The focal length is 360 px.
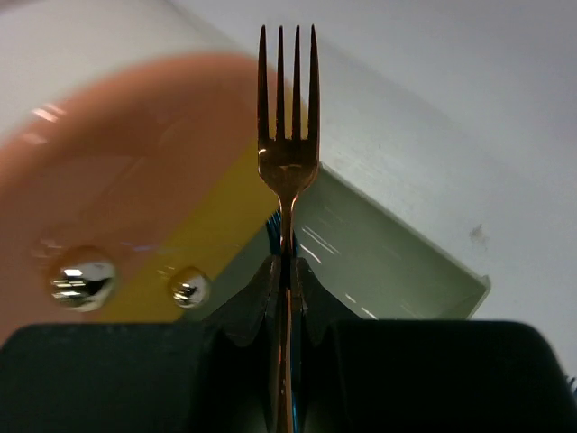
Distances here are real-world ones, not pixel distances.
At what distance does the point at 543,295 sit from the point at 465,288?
93 millimetres

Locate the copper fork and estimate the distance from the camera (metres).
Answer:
(286, 166), 0.134 metres

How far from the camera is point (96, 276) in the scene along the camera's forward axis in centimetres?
12.7

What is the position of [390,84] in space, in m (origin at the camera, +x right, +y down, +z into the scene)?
(0.099, -0.123, 0.332)

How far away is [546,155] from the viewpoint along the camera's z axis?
0.944 feet

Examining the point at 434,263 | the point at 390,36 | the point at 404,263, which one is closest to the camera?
the point at 434,263

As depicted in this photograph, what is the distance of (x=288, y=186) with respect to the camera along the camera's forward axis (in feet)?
0.44

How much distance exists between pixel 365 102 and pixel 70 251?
28.5cm

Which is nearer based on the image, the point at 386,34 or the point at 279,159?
the point at 279,159

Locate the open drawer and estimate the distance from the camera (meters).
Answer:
(406, 262), 0.287 meters

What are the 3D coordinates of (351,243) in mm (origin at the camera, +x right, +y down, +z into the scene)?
(58, 25, 311)

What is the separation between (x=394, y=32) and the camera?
34.1 cm

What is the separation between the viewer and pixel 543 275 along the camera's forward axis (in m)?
0.27

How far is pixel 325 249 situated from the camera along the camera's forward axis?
0.32 m

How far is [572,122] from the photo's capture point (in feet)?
0.94

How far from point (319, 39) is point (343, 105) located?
0.08 meters

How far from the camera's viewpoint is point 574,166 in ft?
0.92

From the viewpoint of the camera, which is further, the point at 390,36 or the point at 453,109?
the point at 390,36
